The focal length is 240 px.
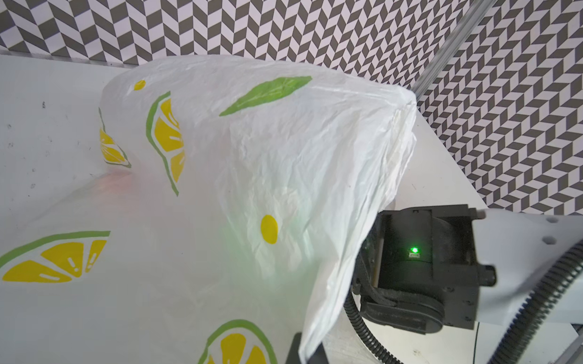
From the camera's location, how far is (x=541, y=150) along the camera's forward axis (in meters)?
0.584

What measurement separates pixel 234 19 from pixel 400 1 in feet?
1.301

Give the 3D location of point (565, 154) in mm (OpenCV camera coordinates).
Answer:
(627, -60, 545)

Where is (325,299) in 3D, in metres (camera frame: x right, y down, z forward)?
(0.012, 0.039, 0.080)

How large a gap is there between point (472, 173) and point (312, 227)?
835mm

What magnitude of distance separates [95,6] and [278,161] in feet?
1.598

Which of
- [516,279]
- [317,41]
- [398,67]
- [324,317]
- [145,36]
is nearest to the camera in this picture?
[324,317]

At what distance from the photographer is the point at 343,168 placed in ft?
0.321

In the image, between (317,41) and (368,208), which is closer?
(368,208)

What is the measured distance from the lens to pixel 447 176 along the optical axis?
62.7cm

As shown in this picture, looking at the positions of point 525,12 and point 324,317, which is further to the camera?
point 525,12

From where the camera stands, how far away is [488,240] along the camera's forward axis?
0.445 ft

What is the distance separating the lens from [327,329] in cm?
7.8

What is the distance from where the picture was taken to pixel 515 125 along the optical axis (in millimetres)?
632

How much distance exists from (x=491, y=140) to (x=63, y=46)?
0.992 metres

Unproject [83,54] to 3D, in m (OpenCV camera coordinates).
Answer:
(-0.362, -0.204, 0.433)

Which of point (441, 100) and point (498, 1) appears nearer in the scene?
point (498, 1)

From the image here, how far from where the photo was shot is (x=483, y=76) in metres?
0.694

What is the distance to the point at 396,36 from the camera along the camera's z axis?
0.665m

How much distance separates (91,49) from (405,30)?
2.325 ft

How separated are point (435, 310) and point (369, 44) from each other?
0.669 meters

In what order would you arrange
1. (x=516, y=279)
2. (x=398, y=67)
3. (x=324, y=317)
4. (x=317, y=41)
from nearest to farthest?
(x=324, y=317)
(x=516, y=279)
(x=317, y=41)
(x=398, y=67)

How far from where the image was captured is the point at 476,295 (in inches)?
4.98
